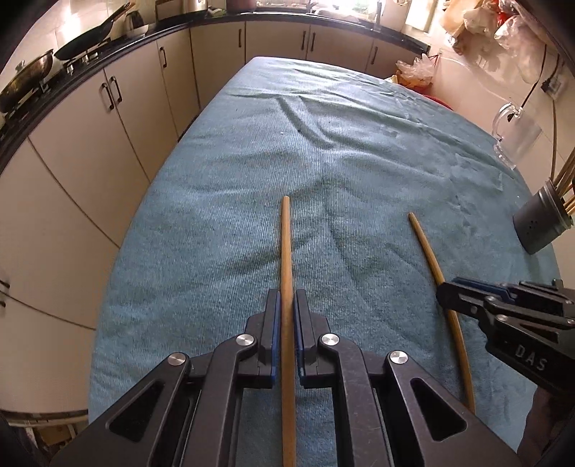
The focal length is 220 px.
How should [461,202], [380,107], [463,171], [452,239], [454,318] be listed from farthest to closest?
[380,107]
[463,171]
[461,202]
[452,239]
[454,318]

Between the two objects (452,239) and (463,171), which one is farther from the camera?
(463,171)

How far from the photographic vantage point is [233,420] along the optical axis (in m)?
0.05

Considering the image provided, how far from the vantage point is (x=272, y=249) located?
143 mm

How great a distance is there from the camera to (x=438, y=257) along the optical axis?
0.507ft

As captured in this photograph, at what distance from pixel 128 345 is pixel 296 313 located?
0.11 m

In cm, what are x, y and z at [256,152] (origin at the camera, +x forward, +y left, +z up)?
(18.6, 2.6, 7.8)

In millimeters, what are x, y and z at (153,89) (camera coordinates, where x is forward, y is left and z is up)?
(755, 654, 741)

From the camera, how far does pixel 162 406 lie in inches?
1.68

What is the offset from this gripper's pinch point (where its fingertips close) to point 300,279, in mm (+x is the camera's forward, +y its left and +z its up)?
(5, -9, 10)

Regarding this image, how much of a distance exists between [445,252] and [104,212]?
3.349 ft

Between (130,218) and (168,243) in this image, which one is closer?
(168,243)

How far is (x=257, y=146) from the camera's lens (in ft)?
0.62

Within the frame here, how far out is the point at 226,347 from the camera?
0.07 m

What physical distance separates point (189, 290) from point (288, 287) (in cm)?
6.0

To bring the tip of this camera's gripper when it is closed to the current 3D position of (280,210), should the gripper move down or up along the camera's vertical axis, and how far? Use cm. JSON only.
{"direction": "up", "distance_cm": 5.5}

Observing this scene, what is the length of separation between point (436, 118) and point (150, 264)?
492mm

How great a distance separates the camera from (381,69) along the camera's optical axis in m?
0.95

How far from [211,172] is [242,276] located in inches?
3.66

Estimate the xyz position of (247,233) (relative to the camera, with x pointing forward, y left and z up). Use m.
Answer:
(0.146, 0.026, 0.004)

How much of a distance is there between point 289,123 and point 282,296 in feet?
0.59

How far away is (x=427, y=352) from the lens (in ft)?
0.38

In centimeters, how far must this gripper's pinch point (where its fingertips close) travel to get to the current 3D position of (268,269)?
2.0

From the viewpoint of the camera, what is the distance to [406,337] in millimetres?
122

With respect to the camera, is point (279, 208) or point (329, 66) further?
point (329, 66)

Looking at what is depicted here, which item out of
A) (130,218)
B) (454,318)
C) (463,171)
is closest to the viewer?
(454,318)

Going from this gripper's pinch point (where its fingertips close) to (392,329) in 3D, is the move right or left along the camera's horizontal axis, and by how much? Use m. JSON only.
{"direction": "right", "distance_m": 0.071}
